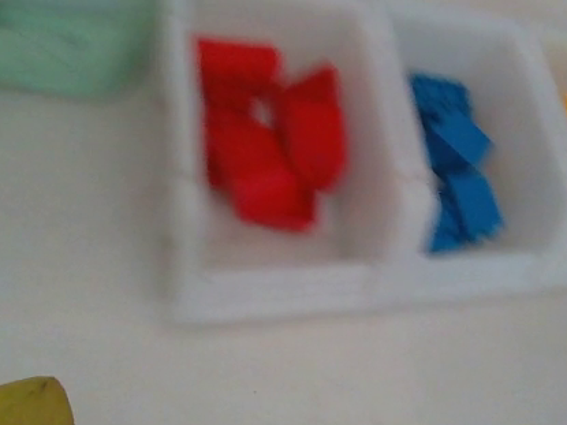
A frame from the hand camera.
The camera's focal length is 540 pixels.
depth reading for the point at (383, 390) = 31.4 cm
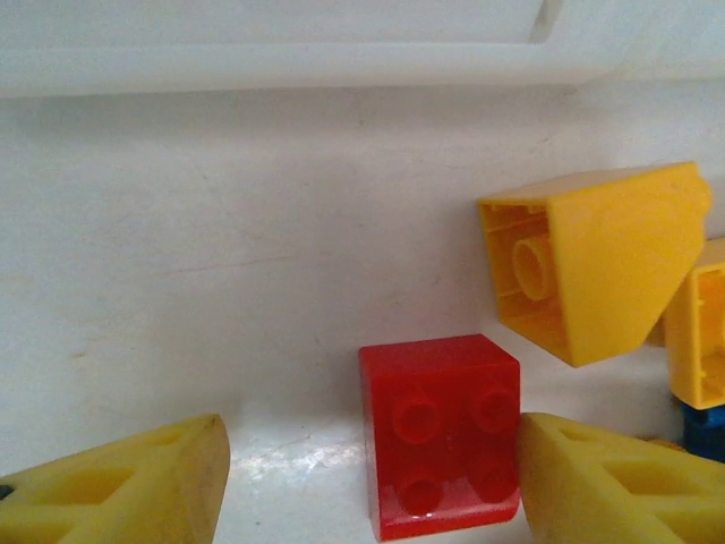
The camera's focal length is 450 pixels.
depth reading for the point at (254, 92) = 9.4 cm
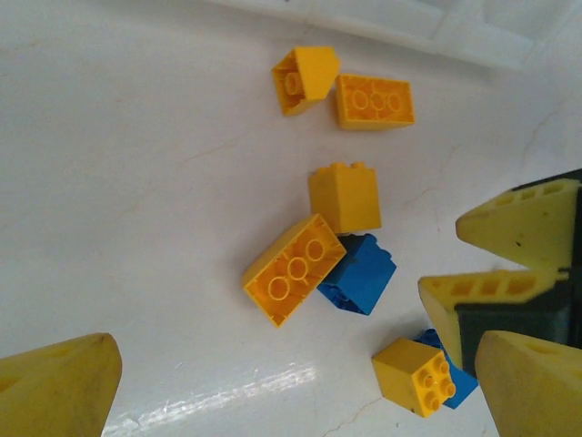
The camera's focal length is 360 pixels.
depth reading for the point at (431, 168) = 30.0 cm
